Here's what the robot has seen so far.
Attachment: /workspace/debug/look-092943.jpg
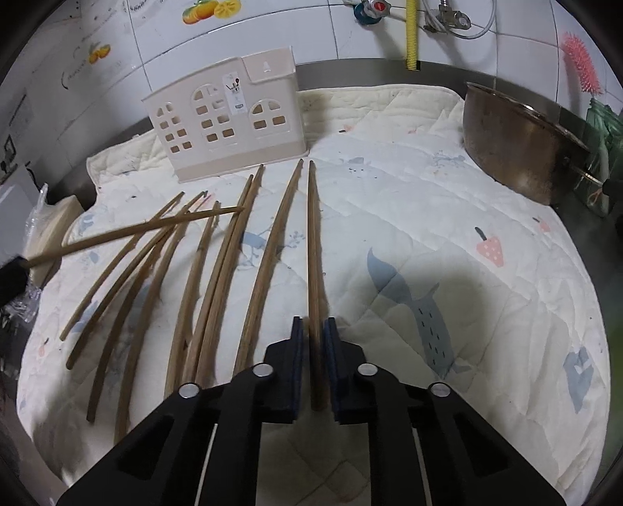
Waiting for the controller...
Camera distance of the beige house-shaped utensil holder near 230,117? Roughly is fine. The distance between the lens and the beige house-shaped utensil holder near 230,117 is 22 cm.
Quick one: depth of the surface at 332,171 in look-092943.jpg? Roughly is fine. The surface at 332,171 in look-092943.jpg is at a depth of 24 cm.
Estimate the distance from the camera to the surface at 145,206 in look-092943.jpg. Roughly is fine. The camera is separated from the surface at 145,206 in look-092943.jpg by 28 cm.
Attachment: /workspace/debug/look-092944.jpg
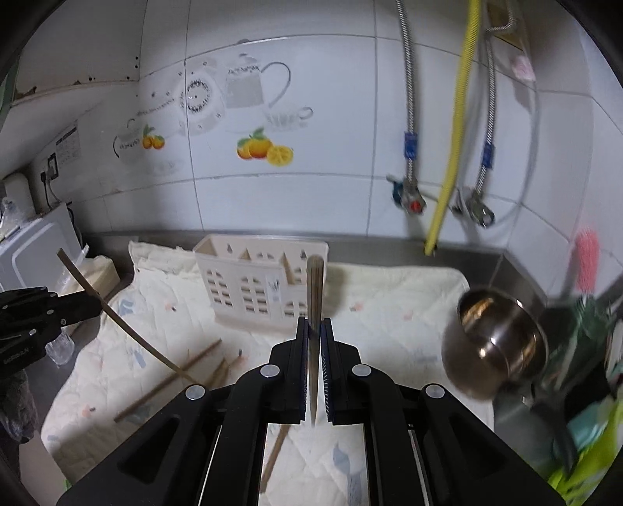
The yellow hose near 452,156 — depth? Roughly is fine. The depth of the yellow hose near 452,156 is 30 cm.
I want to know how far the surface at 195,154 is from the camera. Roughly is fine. The image puts the surface at 195,154 at a depth of 38 cm.
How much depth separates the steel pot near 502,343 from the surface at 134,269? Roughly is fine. Relative to the camera, the surface at 134,269 is deeper than the steel pot near 502,343 by 18 cm.
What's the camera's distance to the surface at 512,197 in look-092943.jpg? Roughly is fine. The distance between the camera and the surface at 512,197 in look-092943.jpg comes out to 17 cm.
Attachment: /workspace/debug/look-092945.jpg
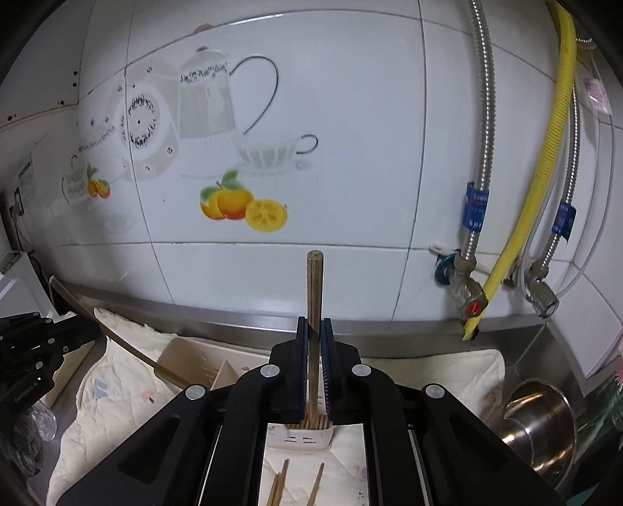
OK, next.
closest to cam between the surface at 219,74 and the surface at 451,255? The nearer to the camera, of the surface at 219,74 and the surface at 451,255, is the surface at 219,74.
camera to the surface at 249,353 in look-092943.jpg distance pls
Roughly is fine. The depth of the surface at 249,353 in look-092943.jpg is 12 cm.
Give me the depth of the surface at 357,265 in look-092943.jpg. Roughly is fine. The camera is separated from the surface at 357,265 in look-092943.jpg by 15 cm.
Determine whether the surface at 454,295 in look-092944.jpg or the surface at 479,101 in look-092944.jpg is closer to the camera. The surface at 454,295 in look-092944.jpg and the surface at 479,101 in look-092944.jpg differ in depth, and the closer of them is the surface at 479,101 in look-092944.jpg.
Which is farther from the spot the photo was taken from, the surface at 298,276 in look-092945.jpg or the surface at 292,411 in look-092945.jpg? Comparing the surface at 292,411 in look-092945.jpg and the surface at 298,276 in look-092945.jpg, the more distant object is the surface at 298,276 in look-092945.jpg.
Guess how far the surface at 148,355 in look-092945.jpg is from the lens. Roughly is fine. Along the camera's viewing axis, the surface at 148,355 in look-092945.jpg is 34 cm out.
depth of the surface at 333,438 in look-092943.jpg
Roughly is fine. The distance between the camera and the surface at 333,438 in look-092943.jpg comes out to 9 cm.
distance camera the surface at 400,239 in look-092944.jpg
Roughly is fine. The surface at 400,239 in look-092944.jpg lies at roughly 42 cm from the camera.
